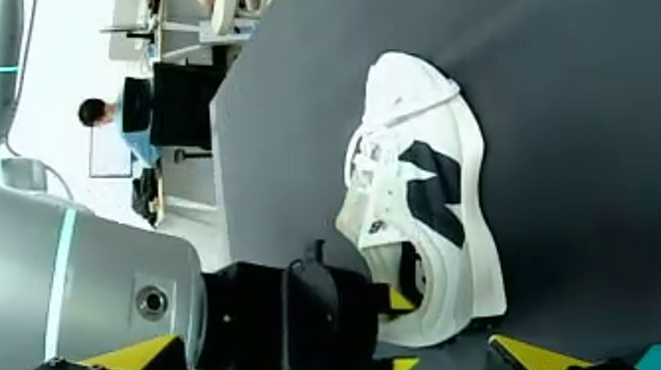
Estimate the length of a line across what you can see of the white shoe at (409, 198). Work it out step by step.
Real size ≈ 12.4 cm
Edge pixels: (342, 208), (478, 189)
Apparent size = sqrt((478 - 342)^2 + (208 - 189)^2) = 137 px
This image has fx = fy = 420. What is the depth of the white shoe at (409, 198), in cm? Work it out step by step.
Distance from the camera = focal length * real size / apparent size = 420 * 12.4 / 137 = 38.0 cm
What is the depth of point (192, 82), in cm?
217.0
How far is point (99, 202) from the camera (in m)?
2.909
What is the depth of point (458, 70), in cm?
39.2
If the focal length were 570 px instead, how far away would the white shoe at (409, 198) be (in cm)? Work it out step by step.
Distance from the camera = focal length * real size / apparent size = 570 * 12.4 / 137 = 51.6 cm
